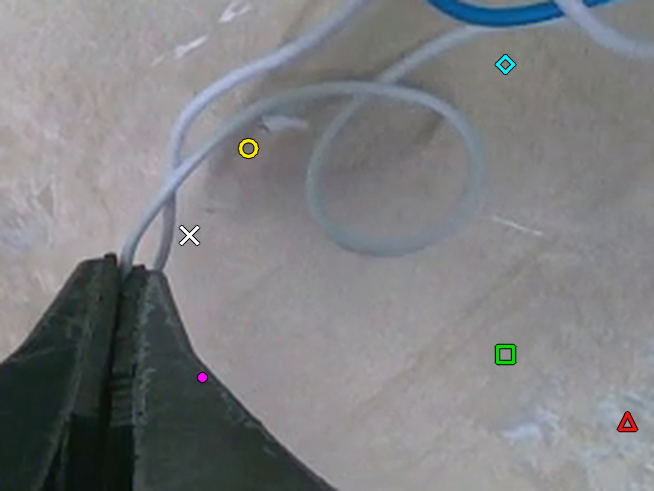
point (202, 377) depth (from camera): 4.0 in
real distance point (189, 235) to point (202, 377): 3.1 in
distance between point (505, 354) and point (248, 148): 2.2 in
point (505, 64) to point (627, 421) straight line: 2.6 in
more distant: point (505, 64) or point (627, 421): point (627, 421)
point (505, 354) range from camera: 6.9 in
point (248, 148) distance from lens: 6.5 in
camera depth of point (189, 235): 7.0 in
